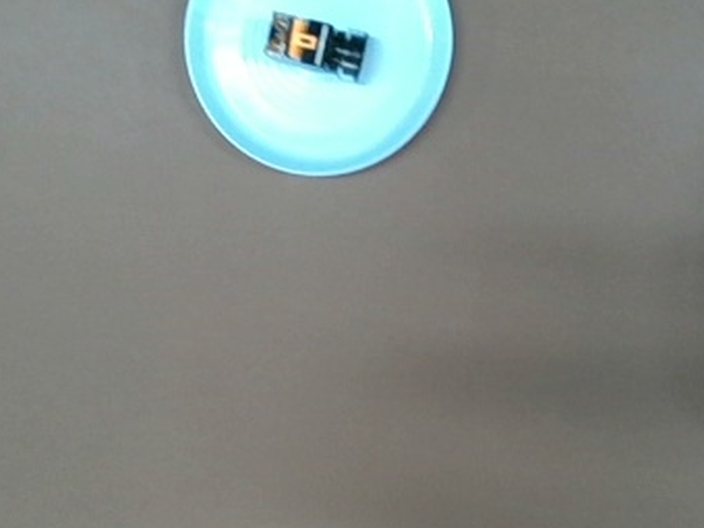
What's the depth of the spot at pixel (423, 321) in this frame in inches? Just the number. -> 24
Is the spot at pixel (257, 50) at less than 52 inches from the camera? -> yep
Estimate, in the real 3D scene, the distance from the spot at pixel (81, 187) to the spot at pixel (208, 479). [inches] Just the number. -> 10
